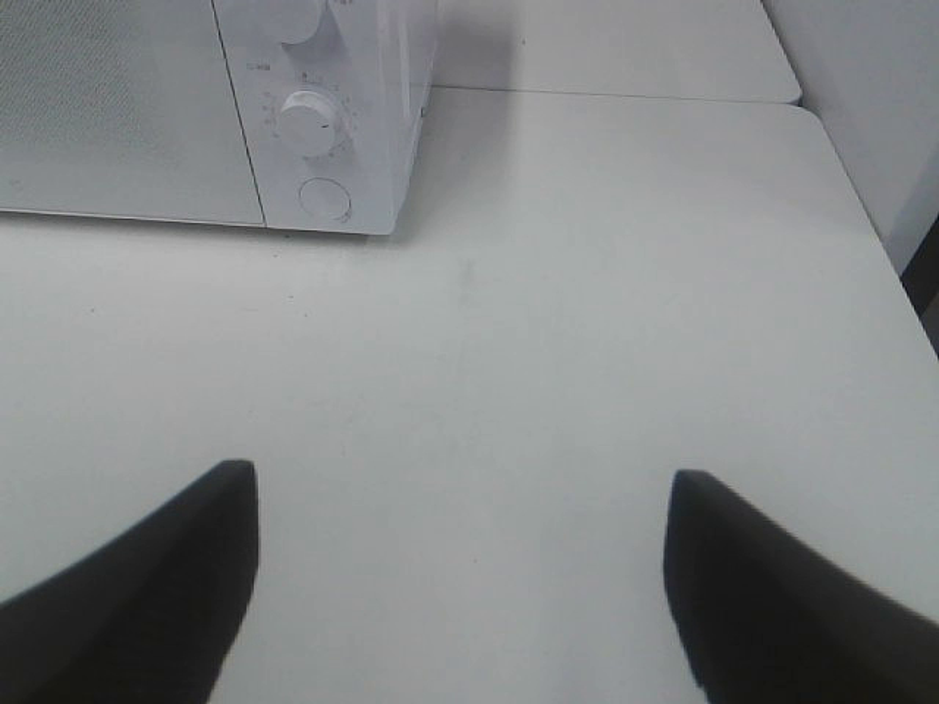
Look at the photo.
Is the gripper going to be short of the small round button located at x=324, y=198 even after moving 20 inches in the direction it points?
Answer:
Nope.
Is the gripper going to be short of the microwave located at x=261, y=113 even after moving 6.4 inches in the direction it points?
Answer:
Yep.
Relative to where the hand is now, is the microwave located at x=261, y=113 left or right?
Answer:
Should be left.
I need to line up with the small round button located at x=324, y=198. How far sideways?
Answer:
Should be 9.0 centimetres to the left.
